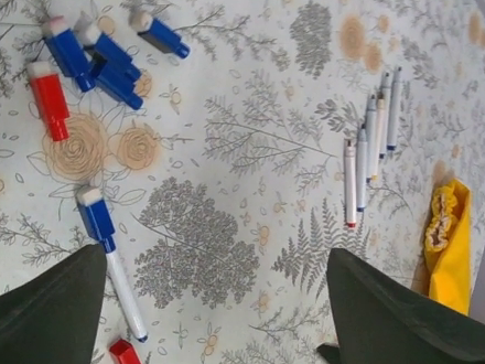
How far should you strafe to line up with the red-capped pen near x=43, y=77 (cm)?
left by 9.1

Measure how far the white pen near x=348, y=148 is from the gripper's fingertips. (Unit: cm)
33.9

Forward gap along the gripper's pointing direction between gripper tips and the red pen cap near x=125, y=355 (cm)?
3.5

Which side of the fingers is the red pen cap near x=125, y=355 on, and how far over (cm)?
left by 6.2

Tell me how much farther the gripper must advance to line up with the red-capped pen near x=43, y=77. (Unit: cm)
12.0

